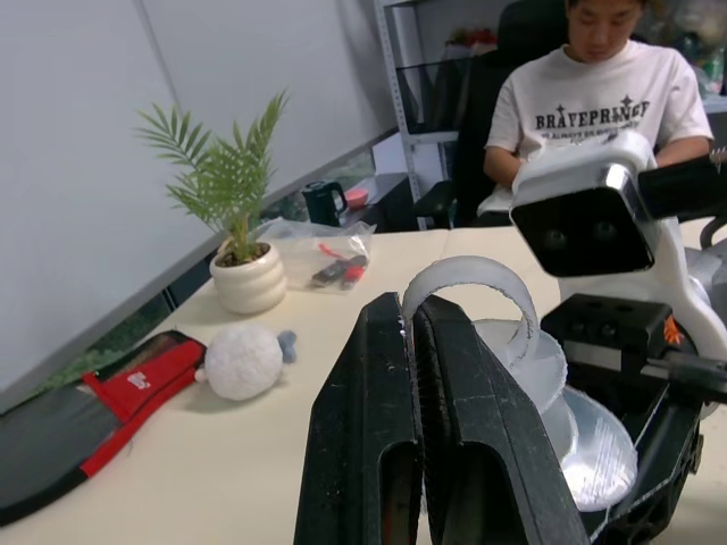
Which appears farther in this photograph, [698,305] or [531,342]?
[698,305]

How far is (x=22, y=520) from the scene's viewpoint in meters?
0.386

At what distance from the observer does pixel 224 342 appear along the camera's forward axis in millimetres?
457

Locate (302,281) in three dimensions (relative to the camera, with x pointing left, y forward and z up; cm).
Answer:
(8.6, 66.1, -1.0)

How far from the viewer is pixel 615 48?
1076mm

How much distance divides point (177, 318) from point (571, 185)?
1.971ft

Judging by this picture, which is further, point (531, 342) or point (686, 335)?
point (686, 335)

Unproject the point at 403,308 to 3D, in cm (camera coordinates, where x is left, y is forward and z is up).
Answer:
(-0.9, 9.4, -0.7)

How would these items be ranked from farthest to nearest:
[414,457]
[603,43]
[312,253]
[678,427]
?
[603,43], [312,253], [678,427], [414,457]

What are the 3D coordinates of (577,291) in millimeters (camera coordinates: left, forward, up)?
(-89, 184, -7)

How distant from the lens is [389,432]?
2.37 inches

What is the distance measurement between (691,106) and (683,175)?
123.7 cm

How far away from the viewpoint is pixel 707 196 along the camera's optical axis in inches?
5.31

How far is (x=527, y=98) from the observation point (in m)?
1.213

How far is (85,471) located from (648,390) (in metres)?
0.453

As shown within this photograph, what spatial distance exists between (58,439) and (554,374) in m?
0.515

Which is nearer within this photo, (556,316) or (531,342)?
(531,342)

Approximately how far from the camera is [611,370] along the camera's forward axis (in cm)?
16.0

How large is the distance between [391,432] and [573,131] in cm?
128.8

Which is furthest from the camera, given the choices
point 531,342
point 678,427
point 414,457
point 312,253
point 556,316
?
point 312,253

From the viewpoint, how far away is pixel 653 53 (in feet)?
3.590

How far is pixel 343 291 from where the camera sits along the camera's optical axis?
0.630m
